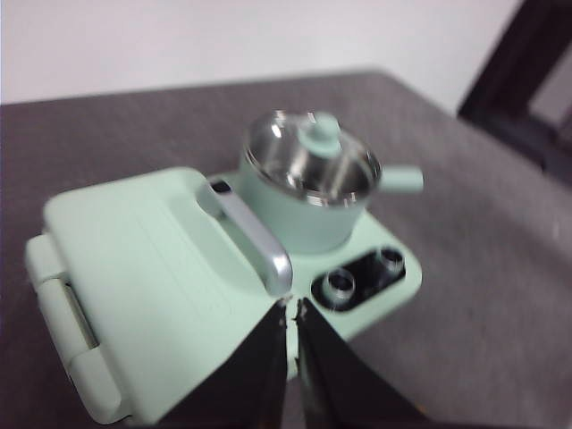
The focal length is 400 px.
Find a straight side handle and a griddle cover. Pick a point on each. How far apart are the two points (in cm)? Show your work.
Straight side handle: at (397, 178), depth ≈ 51.6 cm
Griddle cover: at (147, 267), depth ≈ 36.5 cm
Difference across the image ≈ 27.9 cm
Depth difference = 51.6 − 36.5 = 15.1 cm
Total distance = √(difference across the image² + depth difference²) = √(27.9² + 15.1²) = 31.7 cm
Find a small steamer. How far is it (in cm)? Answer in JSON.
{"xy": [307, 210], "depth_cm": 40.2}
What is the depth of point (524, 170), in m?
0.871
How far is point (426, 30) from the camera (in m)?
1.134
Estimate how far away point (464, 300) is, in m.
0.548
